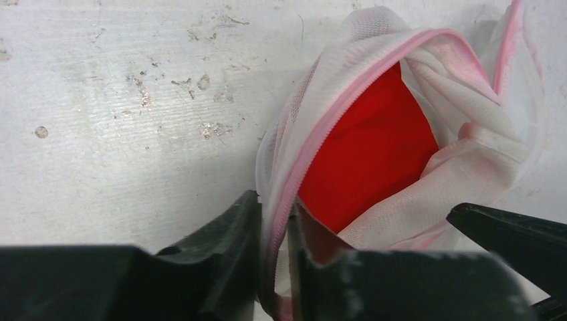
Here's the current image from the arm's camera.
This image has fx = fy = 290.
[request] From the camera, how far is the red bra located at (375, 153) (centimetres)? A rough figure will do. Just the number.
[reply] 20
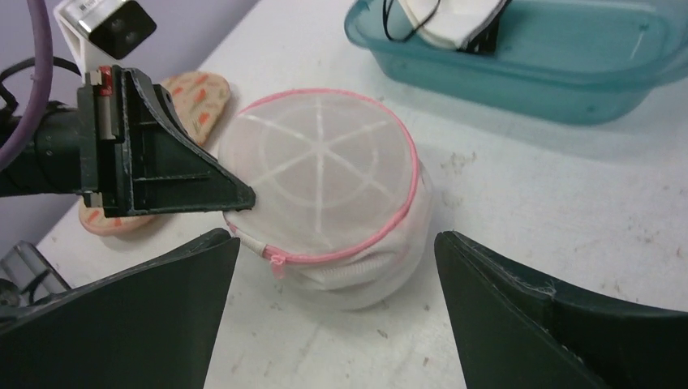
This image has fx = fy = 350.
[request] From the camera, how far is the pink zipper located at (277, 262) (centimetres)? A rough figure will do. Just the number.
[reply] 25
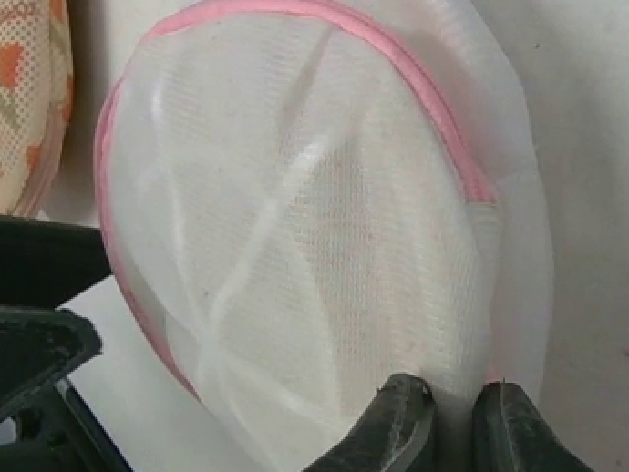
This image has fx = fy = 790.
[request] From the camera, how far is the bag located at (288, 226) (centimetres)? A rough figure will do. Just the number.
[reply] 16
